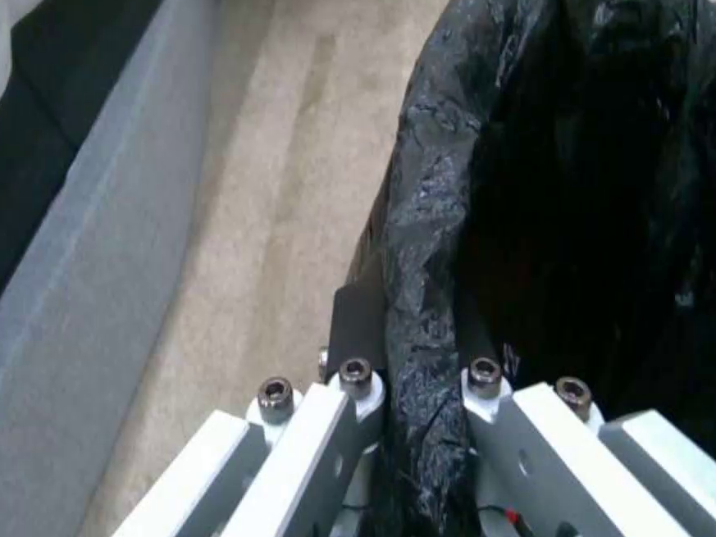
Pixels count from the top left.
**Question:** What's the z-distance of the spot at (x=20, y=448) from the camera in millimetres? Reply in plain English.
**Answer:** Estimated at 368mm.

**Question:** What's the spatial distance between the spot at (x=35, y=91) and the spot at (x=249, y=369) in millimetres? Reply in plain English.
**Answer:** roughly 311mm

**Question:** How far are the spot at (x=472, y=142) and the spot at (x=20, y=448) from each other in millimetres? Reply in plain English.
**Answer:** It comes to 451mm.

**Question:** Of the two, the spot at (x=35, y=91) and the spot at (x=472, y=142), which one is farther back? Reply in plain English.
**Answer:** The spot at (x=35, y=91), by depth.

